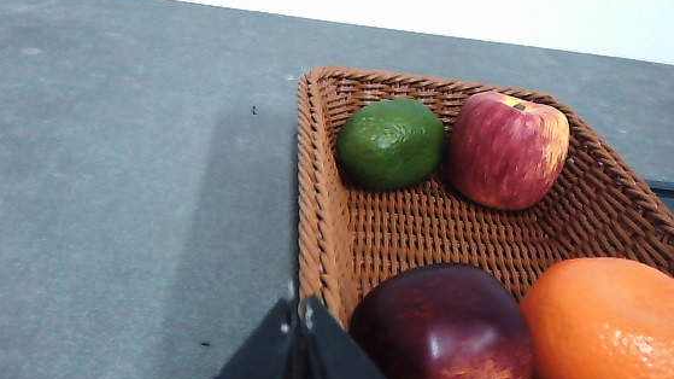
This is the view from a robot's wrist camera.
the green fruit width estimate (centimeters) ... 7.0
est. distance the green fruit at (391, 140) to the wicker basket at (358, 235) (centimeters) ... 6.2
